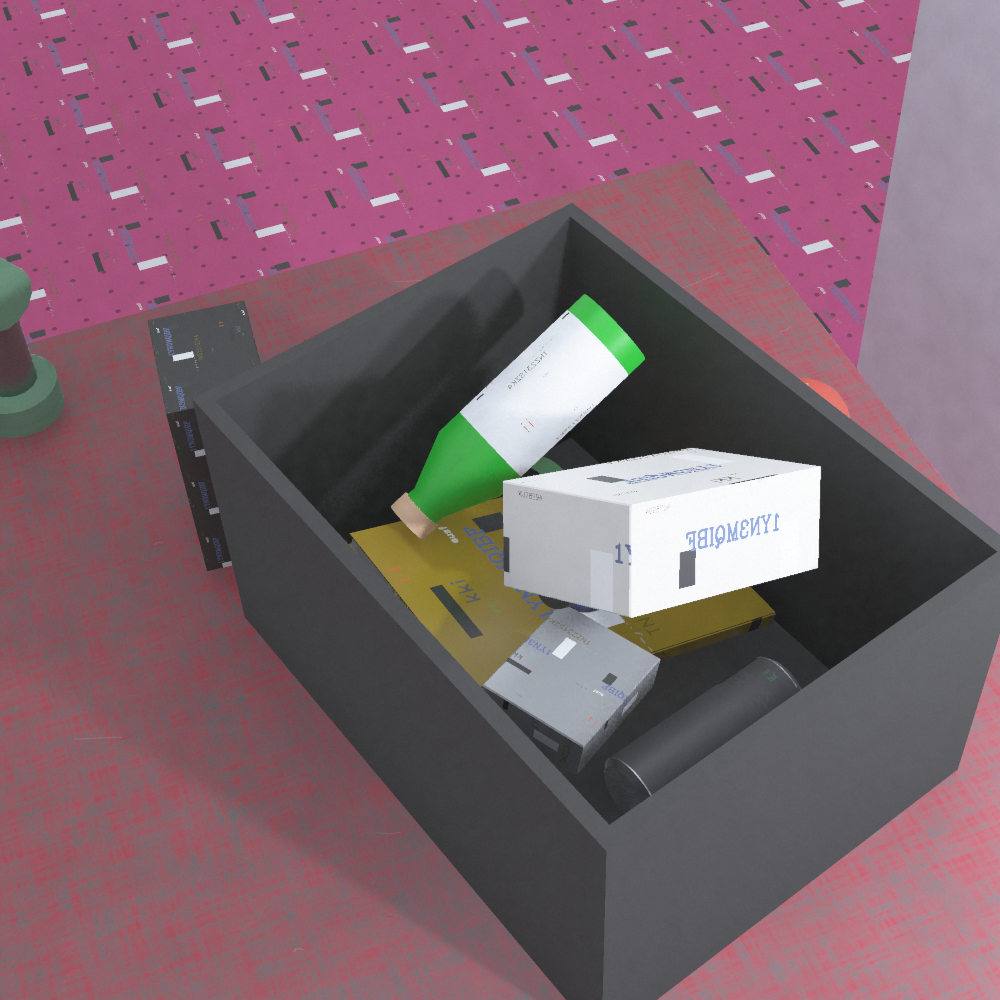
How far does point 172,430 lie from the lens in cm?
112.0

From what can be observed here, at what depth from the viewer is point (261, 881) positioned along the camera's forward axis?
3.482 ft

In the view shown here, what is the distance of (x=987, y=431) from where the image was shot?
5.379ft

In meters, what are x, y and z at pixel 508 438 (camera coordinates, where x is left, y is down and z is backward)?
(-0.005, -0.038, -1.046)

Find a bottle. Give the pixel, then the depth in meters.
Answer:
(521, 414), 1.044 meters

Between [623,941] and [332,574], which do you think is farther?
[332,574]

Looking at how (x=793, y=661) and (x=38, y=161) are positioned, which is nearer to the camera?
(x=793, y=661)

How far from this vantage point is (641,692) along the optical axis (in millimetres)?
987

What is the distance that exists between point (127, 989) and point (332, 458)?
36.3 cm

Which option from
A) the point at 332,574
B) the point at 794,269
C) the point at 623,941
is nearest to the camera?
the point at 623,941

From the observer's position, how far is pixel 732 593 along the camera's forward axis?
1117mm

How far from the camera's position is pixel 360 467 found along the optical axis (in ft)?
3.82

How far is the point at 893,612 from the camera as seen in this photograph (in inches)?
41.37

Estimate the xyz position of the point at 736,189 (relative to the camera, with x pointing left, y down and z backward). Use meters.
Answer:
(-0.358, -0.470, -2.550)

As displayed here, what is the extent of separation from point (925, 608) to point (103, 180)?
6.513 ft

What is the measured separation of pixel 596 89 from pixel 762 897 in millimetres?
1948

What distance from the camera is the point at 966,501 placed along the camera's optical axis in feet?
5.65

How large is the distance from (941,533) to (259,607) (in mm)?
460
